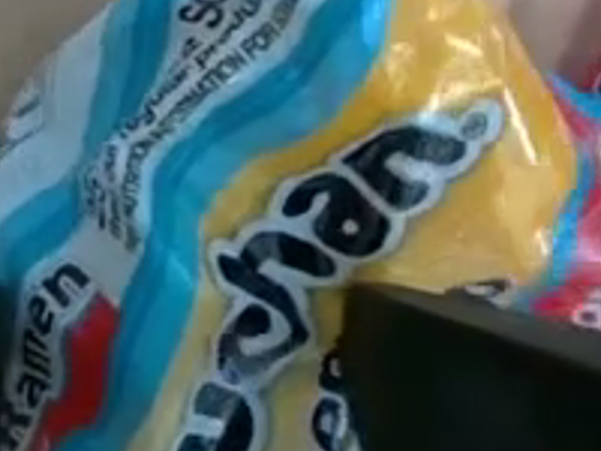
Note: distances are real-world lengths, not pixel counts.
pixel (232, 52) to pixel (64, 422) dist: 39mm
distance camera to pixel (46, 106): 101mm
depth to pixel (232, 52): 91mm
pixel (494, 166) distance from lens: 99mm
